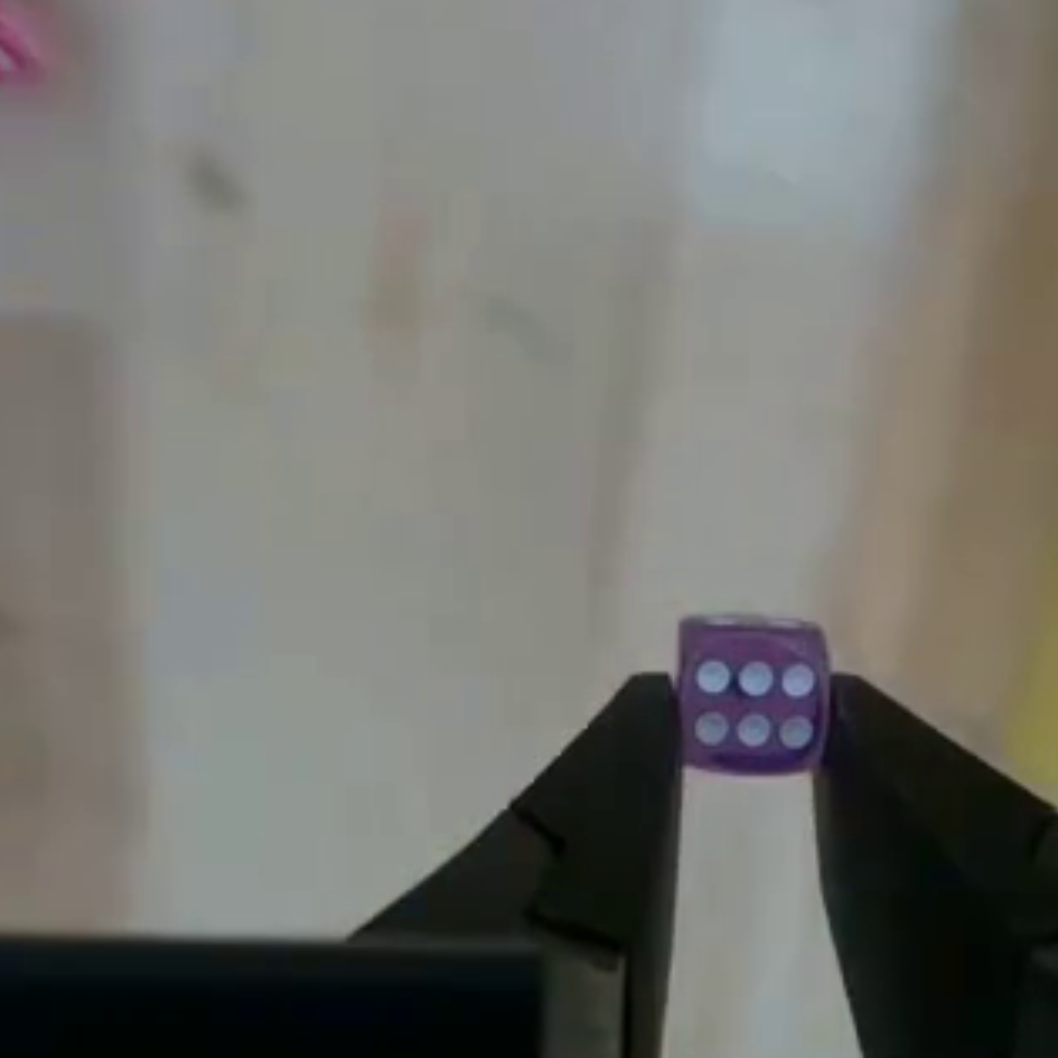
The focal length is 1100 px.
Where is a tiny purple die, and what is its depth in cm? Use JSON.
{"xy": [750, 656], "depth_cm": 10.0}
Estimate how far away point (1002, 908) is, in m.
0.062
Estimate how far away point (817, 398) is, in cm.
21.6
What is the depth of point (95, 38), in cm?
17.6
